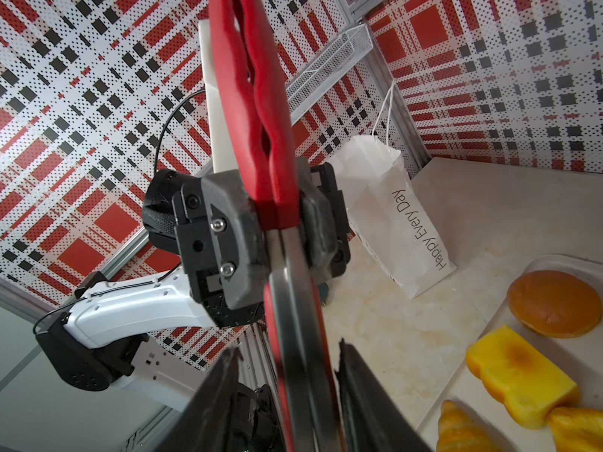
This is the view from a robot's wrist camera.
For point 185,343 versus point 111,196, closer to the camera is point 111,196.
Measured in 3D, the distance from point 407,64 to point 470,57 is 15.1cm.
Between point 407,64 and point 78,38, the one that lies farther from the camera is point 407,64.
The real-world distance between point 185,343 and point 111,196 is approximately 44.6cm.
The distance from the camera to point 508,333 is 37.9cm.
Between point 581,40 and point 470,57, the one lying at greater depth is point 470,57.
